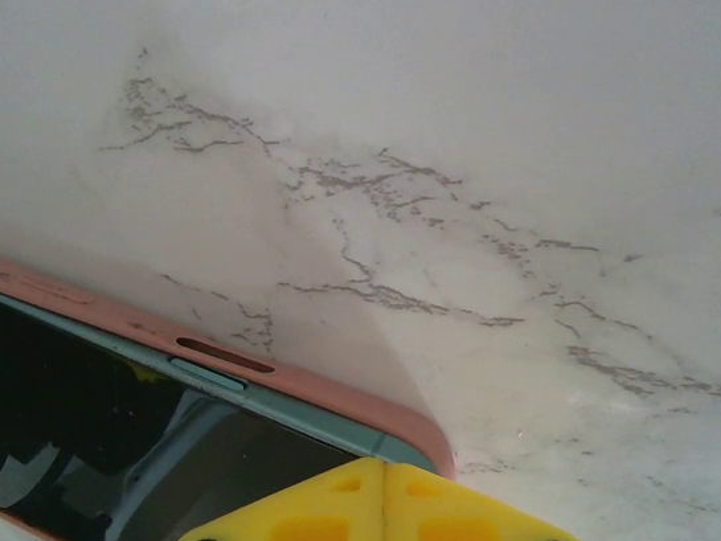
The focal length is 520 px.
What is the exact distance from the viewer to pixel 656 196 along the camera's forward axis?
0.264 feet

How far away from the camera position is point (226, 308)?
0.367 ft

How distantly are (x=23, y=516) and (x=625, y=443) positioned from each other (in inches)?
6.14

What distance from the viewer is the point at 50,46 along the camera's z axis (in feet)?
0.346

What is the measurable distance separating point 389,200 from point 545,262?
2.9 centimetres

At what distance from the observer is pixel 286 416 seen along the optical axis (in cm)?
10.3

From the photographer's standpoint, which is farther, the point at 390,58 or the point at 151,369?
the point at 151,369

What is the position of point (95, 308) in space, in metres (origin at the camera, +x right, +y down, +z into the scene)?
(-0.058, 0.008, 0.116)

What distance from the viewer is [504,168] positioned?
86mm

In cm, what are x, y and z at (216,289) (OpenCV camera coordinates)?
(-3.0, 0.4, 11.1)

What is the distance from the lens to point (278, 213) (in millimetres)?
101

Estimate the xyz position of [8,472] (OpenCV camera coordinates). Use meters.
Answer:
(-0.094, 0.054, 0.140)

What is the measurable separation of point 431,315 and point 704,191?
49 mm

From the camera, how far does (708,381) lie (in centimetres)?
8.6

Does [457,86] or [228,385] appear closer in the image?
[457,86]

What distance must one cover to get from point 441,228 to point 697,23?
4.8cm

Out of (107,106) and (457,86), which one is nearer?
(457,86)

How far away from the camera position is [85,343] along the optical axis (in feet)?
0.374

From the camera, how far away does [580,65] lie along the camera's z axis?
78 mm

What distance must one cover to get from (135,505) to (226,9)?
114 millimetres
